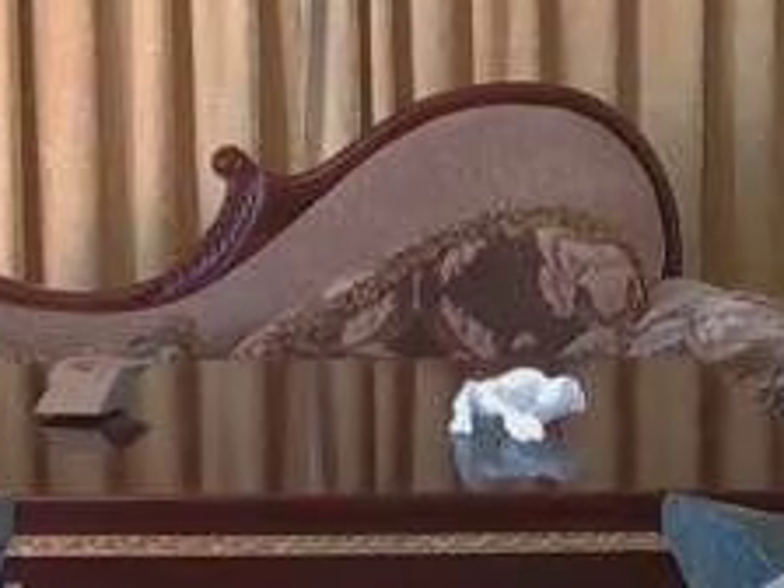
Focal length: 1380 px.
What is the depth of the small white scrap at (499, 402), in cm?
105.5
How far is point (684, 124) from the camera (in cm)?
304.3
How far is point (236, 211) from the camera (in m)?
2.540
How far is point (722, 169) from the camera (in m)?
3.066
